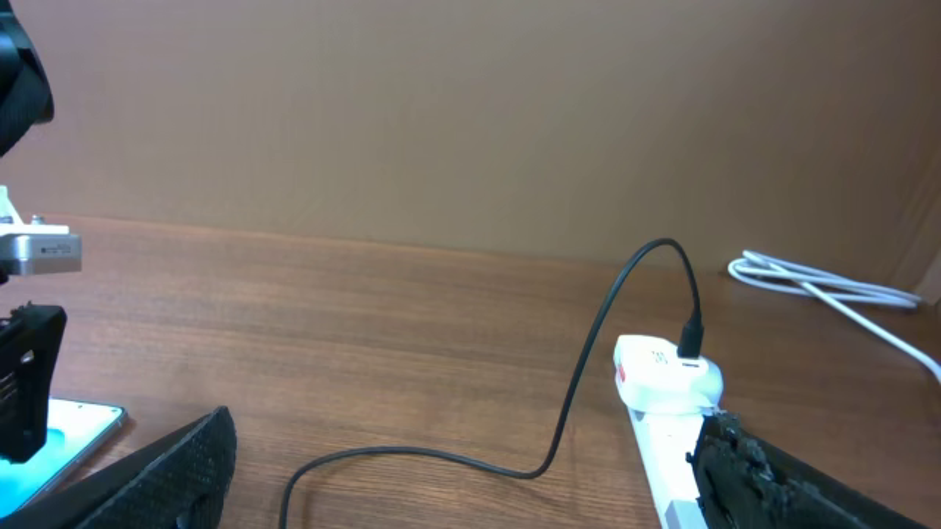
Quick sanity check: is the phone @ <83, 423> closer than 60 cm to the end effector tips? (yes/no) yes
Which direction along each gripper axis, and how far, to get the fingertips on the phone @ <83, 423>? left: 25.8 cm, down: 15.8 cm and forward: 17.0 cm
